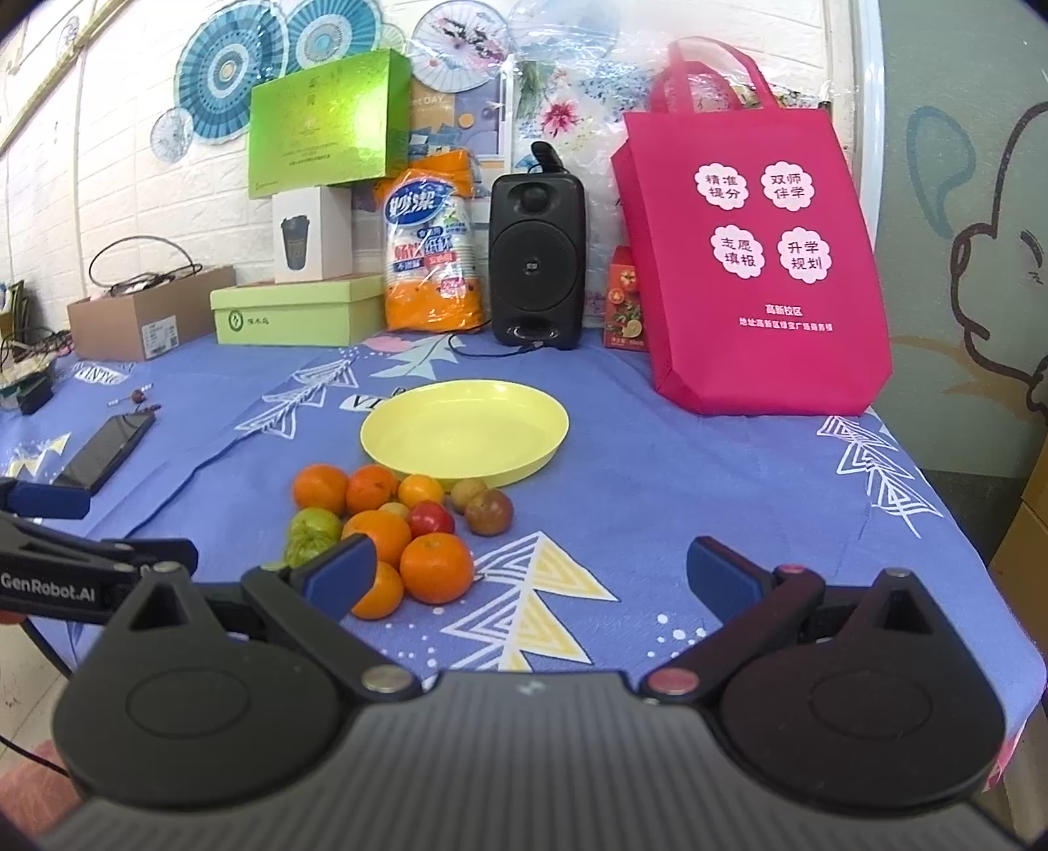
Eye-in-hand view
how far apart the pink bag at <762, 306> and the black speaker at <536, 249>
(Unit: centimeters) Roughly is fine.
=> Just about 28 cm.
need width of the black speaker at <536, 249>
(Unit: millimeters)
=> I'd say 125 mm.
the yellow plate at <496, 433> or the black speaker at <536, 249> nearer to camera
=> Closer: the yellow plate
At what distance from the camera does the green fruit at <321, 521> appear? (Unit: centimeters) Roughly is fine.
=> Roughly 28 cm.
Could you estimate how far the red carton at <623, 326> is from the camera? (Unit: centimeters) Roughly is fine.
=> 61 cm, roughly.
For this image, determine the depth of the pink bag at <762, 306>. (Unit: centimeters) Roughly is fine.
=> That's 48 cm.
